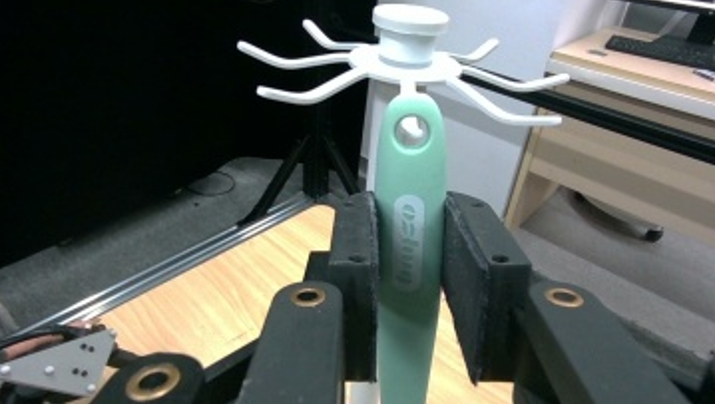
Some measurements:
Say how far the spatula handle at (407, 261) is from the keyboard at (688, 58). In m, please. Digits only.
1.51
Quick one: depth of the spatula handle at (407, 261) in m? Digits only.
0.11
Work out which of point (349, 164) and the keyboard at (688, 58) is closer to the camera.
keyboard at (688, 58)
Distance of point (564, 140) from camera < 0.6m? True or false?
false
